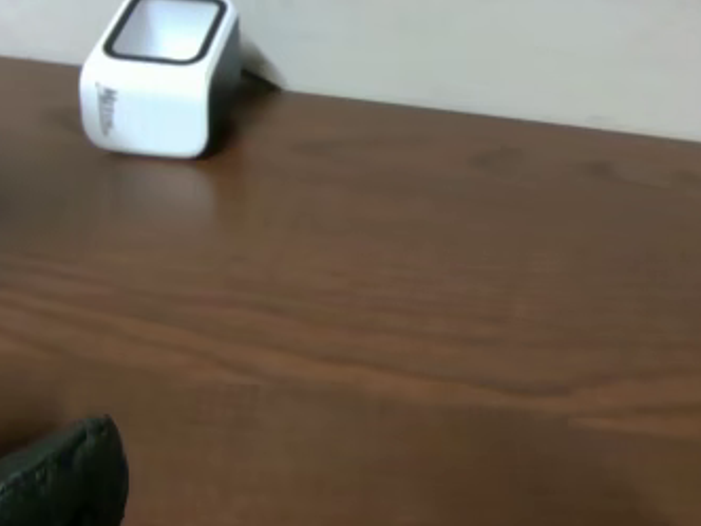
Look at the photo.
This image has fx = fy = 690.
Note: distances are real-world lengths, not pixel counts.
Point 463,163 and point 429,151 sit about three centimetres from each other.
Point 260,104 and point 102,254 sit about twenty-three centimetres from each other.
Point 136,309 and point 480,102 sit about thirty-four centimetres from each other.
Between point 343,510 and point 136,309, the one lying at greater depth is point 136,309.
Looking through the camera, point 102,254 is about forty-one centimetres away.
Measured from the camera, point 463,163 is fifty-two centimetres away.
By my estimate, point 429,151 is fifty-three centimetres from the camera.
